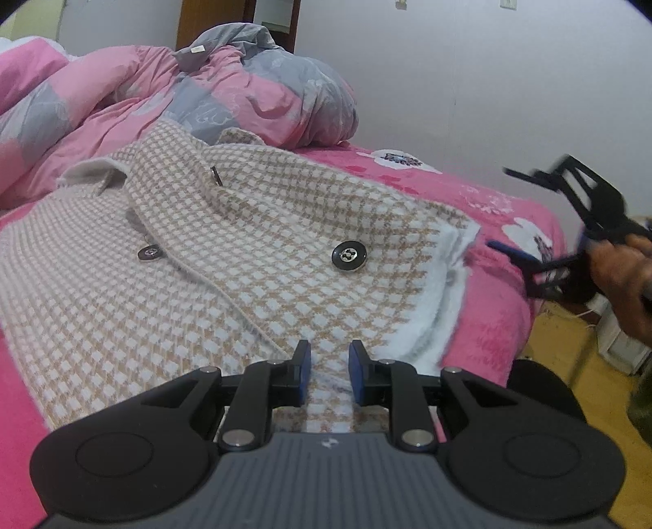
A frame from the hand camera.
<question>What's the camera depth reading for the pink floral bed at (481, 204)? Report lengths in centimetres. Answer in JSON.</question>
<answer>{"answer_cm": 51.7}</answer>
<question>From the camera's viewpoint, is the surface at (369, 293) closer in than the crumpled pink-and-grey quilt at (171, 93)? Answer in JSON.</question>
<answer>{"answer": true}</answer>
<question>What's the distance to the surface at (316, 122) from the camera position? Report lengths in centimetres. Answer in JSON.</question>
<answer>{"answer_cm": 70.3}</answer>
